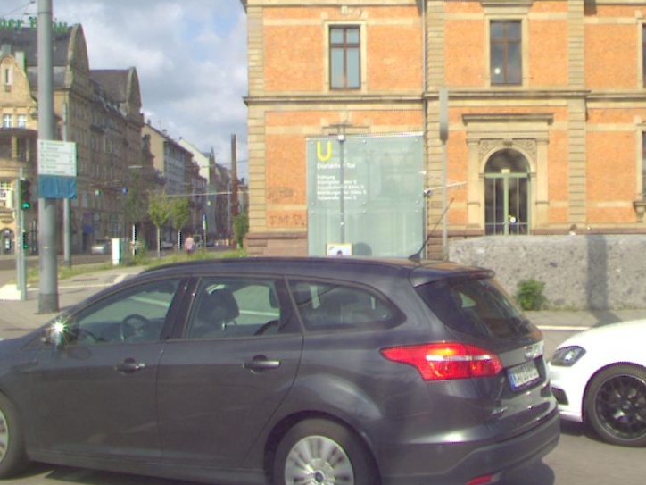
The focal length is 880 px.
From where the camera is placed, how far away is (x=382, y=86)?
34489 mm

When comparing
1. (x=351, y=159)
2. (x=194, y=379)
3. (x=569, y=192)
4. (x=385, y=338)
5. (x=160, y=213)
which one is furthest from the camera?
(x=160, y=213)

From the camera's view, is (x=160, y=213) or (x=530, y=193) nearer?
(x=530, y=193)

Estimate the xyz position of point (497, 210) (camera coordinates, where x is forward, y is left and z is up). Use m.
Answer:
(33.84, -6.79, 1.18)

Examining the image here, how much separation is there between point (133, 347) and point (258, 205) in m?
29.2

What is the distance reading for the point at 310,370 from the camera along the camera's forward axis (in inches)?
190

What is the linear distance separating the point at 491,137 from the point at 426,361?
29269mm

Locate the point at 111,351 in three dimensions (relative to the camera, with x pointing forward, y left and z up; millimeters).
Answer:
(5483, 1307, -649)

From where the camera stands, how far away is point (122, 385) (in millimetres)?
5424

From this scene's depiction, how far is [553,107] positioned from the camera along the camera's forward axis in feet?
110

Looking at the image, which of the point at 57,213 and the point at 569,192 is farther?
the point at 57,213

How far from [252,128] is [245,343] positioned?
2994 centimetres

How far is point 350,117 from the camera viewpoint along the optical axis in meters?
34.5

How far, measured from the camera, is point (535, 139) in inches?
1317

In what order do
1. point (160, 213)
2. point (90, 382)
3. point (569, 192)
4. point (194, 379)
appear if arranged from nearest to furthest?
point (194, 379)
point (90, 382)
point (569, 192)
point (160, 213)

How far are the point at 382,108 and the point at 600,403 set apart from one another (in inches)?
1109

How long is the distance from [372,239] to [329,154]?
2.71m

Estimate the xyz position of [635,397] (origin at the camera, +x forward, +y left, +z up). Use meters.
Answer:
(6.75, -2.44, -1.17)

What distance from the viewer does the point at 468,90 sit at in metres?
33.6

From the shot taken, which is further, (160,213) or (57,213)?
(160,213)

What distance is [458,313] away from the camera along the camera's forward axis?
5.73m

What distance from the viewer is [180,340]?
18.7 feet

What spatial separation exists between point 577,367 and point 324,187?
18882mm
